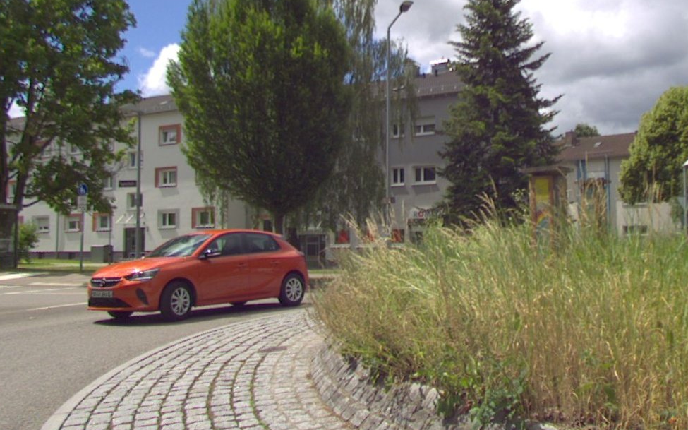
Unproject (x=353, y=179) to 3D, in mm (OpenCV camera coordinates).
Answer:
(458, -1551, 31583)

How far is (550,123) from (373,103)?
8163mm

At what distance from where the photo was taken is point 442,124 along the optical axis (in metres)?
33.6

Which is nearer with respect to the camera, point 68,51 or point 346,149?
point 346,149

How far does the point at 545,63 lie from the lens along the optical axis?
32207 millimetres

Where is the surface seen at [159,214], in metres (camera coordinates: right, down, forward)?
(-12.33, -0.08, 48.37)

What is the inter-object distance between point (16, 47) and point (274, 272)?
2113 cm

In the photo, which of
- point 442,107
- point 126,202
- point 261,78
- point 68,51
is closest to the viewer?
point 261,78

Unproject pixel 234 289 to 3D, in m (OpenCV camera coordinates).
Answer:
(-1.84, 1.21, 12.08)

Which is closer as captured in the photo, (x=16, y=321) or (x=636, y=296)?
(x=636, y=296)

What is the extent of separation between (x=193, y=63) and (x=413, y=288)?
15520 millimetres

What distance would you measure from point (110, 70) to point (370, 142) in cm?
1240

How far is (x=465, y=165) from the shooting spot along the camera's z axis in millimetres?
34997

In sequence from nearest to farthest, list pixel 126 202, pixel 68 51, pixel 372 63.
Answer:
pixel 68 51, pixel 372 63, pixel 126 202

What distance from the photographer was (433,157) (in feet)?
130

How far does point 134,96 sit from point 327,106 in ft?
51.5

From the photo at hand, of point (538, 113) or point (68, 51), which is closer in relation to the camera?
point (68, 51)

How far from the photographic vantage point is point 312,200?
68.8 ft

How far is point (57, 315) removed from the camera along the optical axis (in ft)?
45.2

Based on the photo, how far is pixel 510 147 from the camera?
31.7m

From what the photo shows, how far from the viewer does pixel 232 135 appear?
63.7ft

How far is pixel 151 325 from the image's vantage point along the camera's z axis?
1153 centimetres

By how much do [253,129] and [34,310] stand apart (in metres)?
7.19
